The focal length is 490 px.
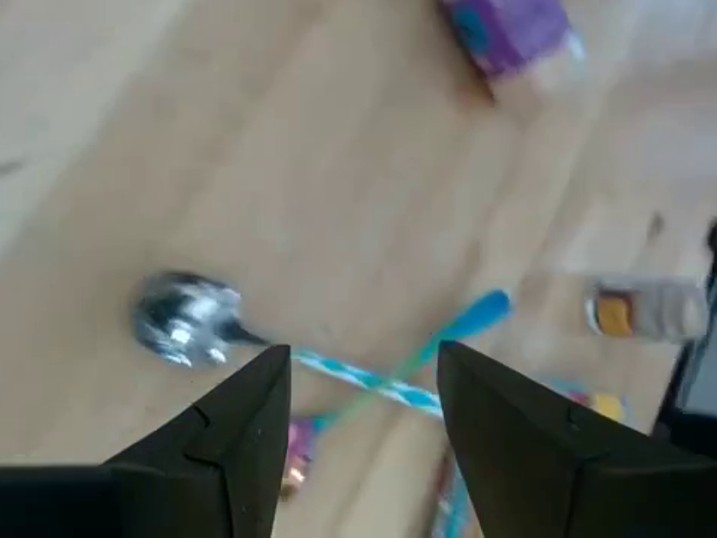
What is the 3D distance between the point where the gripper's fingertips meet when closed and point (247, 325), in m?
0.113

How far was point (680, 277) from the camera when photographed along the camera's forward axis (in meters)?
0.400

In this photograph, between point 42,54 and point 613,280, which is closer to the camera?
point 42,54

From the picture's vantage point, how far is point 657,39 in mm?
377

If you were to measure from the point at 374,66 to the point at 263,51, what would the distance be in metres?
0.059

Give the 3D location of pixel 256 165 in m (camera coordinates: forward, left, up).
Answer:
(0.212, 0.046, 0.046)

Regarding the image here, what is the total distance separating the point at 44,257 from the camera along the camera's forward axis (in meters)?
0.169

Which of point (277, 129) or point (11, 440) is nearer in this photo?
point (11, 440)

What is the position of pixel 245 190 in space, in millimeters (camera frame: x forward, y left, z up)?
(210, 50, 34)

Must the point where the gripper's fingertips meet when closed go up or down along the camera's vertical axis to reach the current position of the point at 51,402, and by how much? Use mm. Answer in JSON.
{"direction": "down", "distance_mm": 30}

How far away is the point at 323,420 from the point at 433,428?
70 millimetres

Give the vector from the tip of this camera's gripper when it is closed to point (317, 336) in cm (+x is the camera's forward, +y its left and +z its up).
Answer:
(12.0, 2.0, -1.2)

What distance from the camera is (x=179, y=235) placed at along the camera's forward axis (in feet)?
0.640

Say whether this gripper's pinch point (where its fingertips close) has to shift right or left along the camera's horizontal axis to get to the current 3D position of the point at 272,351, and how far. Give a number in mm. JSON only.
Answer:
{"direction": "left", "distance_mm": 18}

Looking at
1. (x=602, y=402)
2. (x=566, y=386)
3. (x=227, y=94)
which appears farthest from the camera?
(x=566, y=386)

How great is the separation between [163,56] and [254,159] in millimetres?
55

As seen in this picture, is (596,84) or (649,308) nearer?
(649,308)

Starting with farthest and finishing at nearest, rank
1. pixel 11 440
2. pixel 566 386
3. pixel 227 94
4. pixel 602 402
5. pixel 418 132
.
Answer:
pixel 566 386 → pixel 602 402 → pixel 418 132 → pixel 227 94 → pixel 11 440

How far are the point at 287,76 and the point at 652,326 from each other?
0.261m

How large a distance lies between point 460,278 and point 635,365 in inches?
7.20

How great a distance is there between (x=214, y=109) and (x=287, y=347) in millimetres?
139

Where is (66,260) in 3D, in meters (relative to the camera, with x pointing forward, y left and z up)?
(0.173, 0.110, 0.003)

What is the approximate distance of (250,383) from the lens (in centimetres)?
8.2

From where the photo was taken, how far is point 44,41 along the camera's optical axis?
168 mm

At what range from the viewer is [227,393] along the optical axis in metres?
0.077

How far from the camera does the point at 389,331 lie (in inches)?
9.91

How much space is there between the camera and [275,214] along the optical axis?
21.8 cm
